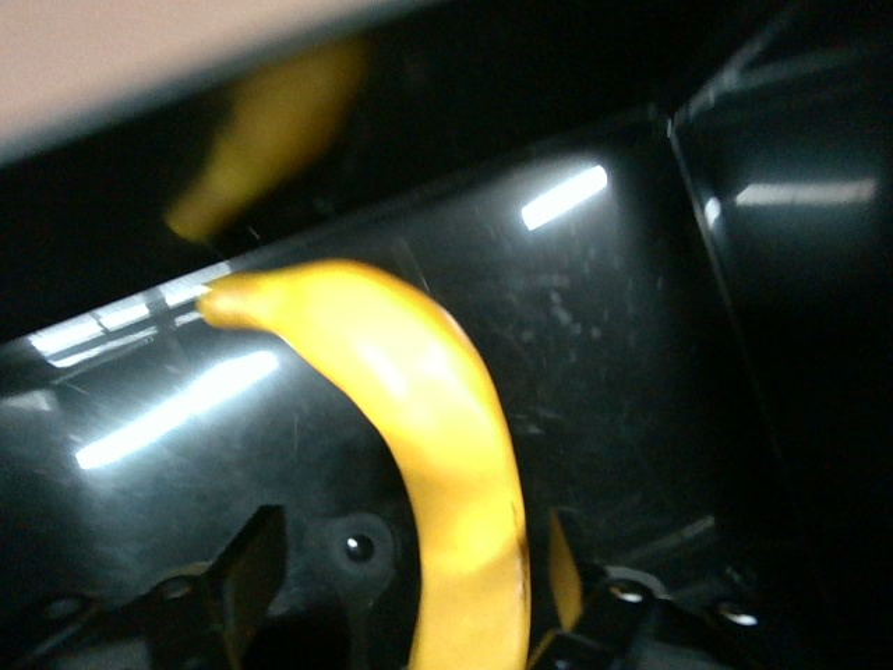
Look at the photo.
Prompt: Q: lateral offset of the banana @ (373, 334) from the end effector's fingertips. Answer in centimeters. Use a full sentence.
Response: Laterally, the banana @ (373, 334) lies away from the gripper tips by 1 cm left.

